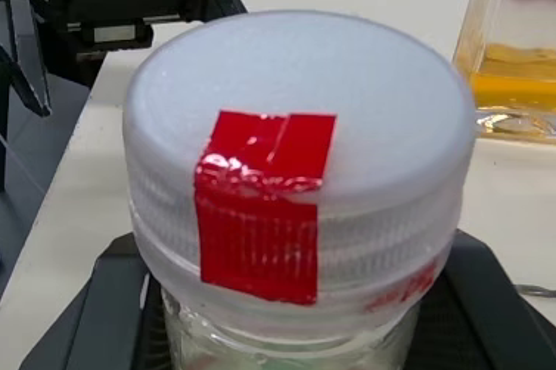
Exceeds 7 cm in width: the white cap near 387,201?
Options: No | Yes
No
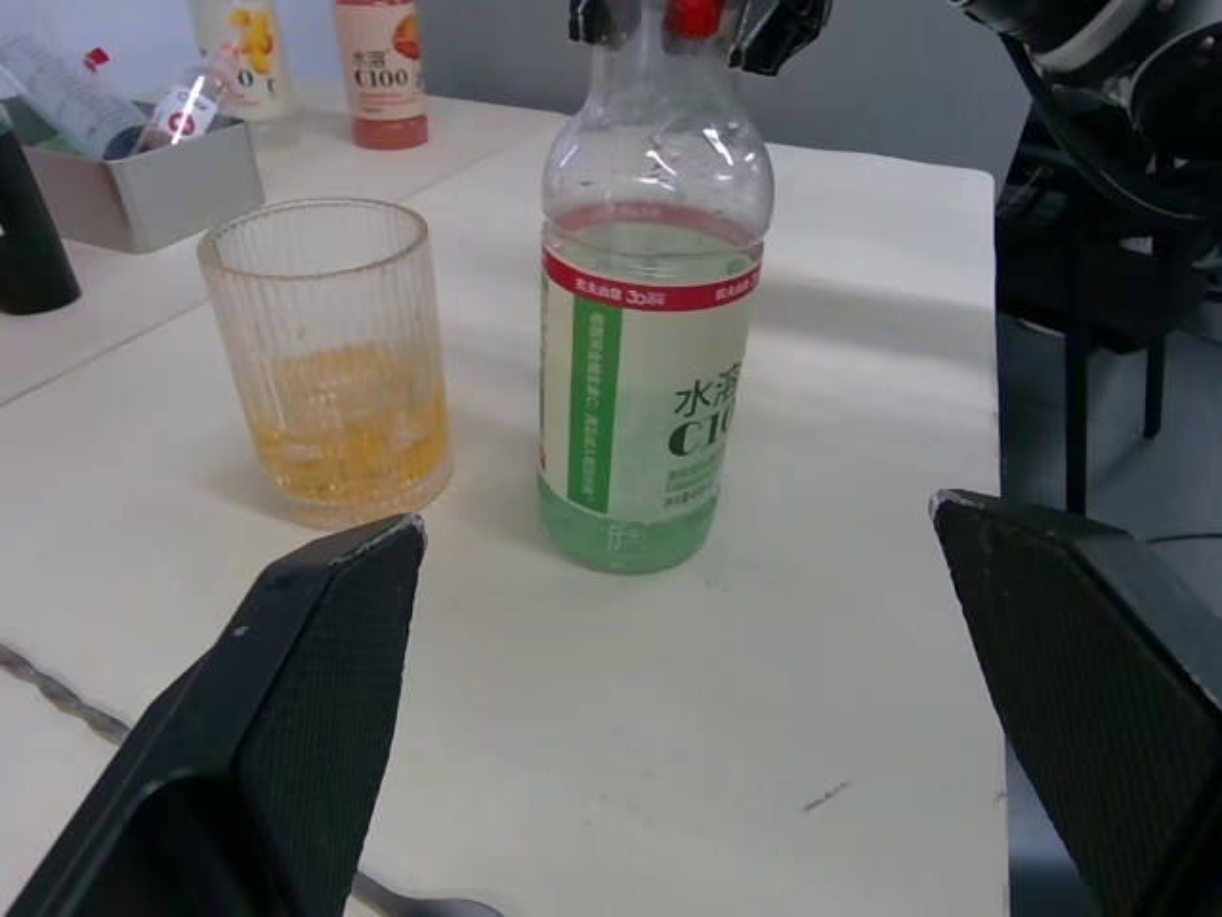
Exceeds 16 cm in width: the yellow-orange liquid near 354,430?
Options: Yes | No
No
